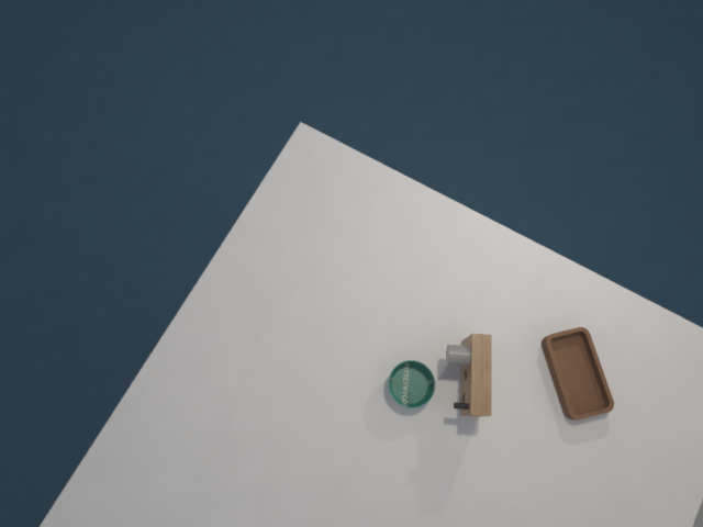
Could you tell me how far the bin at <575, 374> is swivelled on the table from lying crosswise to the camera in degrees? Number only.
76
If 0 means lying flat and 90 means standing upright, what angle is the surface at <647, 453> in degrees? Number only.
0
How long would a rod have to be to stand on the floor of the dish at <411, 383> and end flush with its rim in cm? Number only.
3.1
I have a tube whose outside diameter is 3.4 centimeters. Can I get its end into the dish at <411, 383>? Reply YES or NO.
YES
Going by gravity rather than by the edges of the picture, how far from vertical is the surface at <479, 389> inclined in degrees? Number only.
90
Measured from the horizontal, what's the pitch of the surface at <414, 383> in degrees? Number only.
0
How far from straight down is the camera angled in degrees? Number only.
15
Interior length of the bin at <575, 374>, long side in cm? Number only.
12.7
